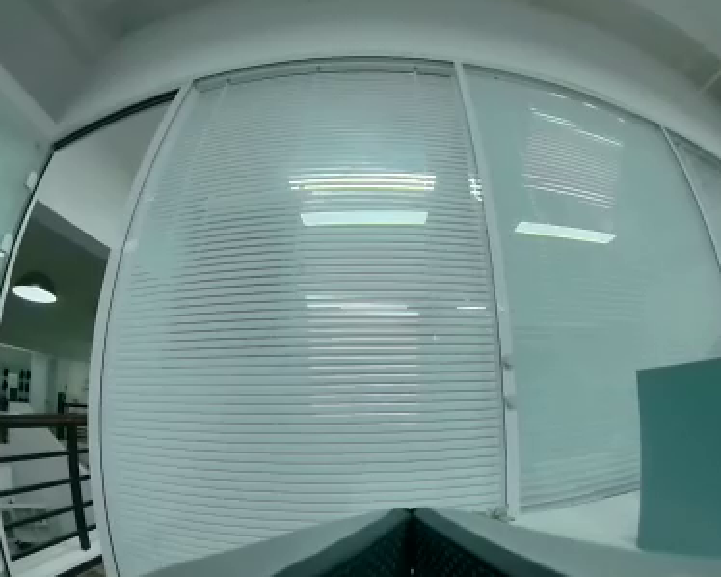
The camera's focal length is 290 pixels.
- If I'm looking through this camera, how far away is the point at <457, 105>? (in centimeters)
= 99.0
- Report the depth value at the point at <203, 508>. (in centimeters)
= 53.5
- Let me know whether the point at <320, 410> is farther from the camera than 80 centimetres. True or false?
= False
- The point at <137, 493> nearer to the lens than the point at <587, 219>? True or false?
= True
- What's the depth to the point at <411, 182>? (in centimeters)
= 84.7
- Using depth, how far is the point at <411, 182> from the point at <467, 462>? (in centimeters)
= 76.4
- What's the z-distance of the point at <467, 462> from the camera? (in centimeters)
= 53.7
